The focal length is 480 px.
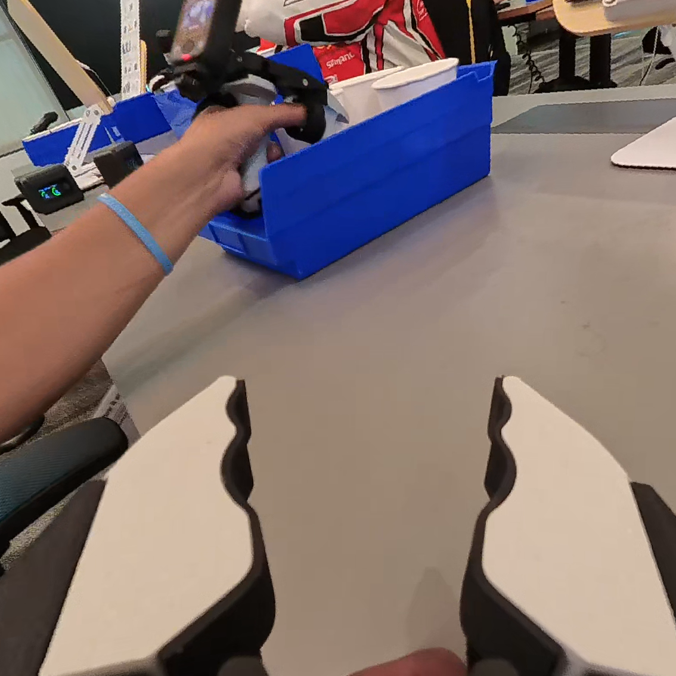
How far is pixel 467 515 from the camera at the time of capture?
0.639 ft

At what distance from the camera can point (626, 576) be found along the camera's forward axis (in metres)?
0.06

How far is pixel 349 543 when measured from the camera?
201 millimetres

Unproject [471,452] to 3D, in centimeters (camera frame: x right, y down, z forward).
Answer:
(6.6, 5.9, 22.5)

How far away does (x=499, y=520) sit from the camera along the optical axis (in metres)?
0.07

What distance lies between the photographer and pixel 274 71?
1.532 ft

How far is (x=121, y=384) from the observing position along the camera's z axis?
39.8cm

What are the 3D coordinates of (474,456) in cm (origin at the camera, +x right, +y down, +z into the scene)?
(6.7, 6.0, 22.2)

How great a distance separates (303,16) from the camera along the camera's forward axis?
1.23 meters

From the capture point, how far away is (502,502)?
0.08 m

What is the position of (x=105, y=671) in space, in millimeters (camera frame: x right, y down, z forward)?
(-29, 42, 56)

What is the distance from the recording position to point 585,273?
1.088 ft
